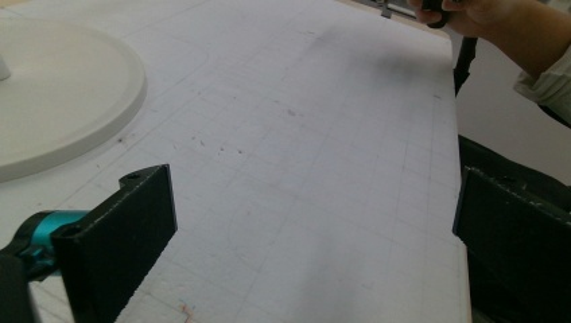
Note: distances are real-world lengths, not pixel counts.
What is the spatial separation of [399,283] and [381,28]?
44.8 centimetres

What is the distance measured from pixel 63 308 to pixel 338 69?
0.338m

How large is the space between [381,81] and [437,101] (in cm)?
7.0

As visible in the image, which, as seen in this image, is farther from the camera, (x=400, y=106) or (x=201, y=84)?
(x=400, y=106)

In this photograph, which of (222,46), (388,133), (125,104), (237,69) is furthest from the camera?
(222,46)

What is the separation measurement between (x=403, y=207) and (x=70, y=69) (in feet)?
0.971

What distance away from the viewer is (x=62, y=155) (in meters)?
0.191

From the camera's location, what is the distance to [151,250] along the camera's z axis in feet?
0.260

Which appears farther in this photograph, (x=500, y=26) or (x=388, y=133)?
(x=500, y=26)

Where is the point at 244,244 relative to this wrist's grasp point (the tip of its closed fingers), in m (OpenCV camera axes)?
(-0.035, 0.044, 0.063)

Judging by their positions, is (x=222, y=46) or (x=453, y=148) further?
(x=222, y=46)

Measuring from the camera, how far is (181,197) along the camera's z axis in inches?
7.52

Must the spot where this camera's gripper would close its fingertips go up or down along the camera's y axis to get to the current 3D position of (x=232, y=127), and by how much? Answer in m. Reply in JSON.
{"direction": "up", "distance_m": 0.035}

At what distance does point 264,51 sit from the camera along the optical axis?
1.174 ft

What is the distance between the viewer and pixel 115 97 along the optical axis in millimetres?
232

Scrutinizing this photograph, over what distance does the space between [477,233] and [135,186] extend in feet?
0.312

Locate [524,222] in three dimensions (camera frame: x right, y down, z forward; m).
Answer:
(0.058, 0.015, 0.069)

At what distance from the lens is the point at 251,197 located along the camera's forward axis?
20.1cm

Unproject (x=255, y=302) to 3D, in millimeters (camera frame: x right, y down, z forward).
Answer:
(-15, 75, 153)

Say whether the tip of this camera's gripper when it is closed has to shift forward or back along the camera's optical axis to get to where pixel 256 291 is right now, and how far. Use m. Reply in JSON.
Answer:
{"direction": "forward", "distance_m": 0.045}

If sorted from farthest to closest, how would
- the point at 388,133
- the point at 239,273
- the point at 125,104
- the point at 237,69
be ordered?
the point at 237,69 → the point at 388,133 → the point at 125,104 → the point at 239,273

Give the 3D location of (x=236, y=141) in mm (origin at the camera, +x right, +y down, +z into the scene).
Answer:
(-39, -15, 238)

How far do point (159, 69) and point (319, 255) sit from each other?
238 millimetres

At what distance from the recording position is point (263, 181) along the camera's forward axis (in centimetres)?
21.4

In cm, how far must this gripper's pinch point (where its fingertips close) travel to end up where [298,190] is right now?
10.2

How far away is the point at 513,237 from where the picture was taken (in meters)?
0.072

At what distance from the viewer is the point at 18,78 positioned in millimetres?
226
